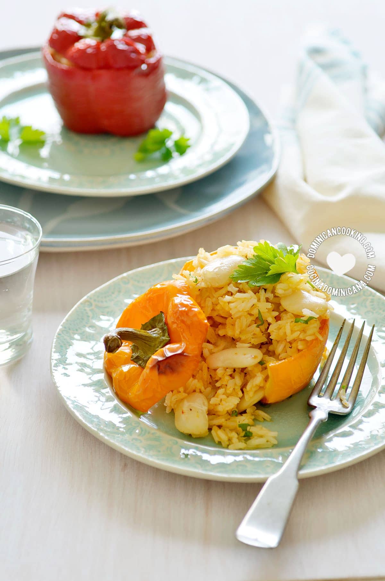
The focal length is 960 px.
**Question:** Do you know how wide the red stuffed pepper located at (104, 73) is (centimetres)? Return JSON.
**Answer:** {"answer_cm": 9.4}

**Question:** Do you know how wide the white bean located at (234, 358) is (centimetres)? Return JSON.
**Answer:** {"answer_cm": 1.1}

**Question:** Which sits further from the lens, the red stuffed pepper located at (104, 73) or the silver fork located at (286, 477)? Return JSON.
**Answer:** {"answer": "red stuffed pepper"}

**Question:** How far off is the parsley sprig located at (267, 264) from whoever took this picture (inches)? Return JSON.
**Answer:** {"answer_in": 21.7}

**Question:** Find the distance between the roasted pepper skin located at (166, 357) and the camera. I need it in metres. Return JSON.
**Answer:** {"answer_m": 0.521}

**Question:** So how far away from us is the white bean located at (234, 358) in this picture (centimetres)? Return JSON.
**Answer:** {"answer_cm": 54.4}

